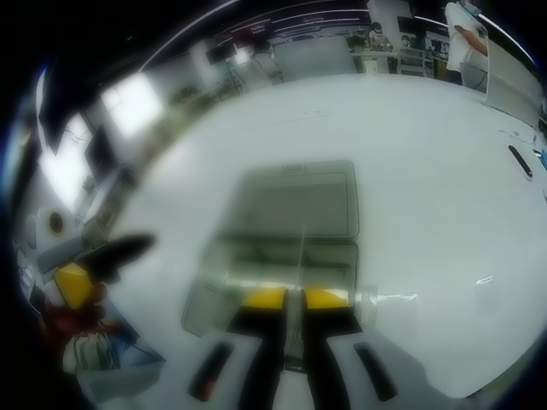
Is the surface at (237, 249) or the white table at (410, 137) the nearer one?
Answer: surface at (237, 249)
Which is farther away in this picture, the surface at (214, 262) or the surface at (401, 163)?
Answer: surface at (401, 163)
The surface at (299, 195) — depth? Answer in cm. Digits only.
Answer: 24.1
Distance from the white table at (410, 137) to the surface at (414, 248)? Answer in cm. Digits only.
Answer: 24.9
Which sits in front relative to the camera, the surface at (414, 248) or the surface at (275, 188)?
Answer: surface at (414, 248)
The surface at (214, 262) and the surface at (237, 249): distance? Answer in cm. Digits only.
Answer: 3.3
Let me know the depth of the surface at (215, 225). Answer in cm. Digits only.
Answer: 27.9
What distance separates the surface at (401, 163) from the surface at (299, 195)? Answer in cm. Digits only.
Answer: 18.0
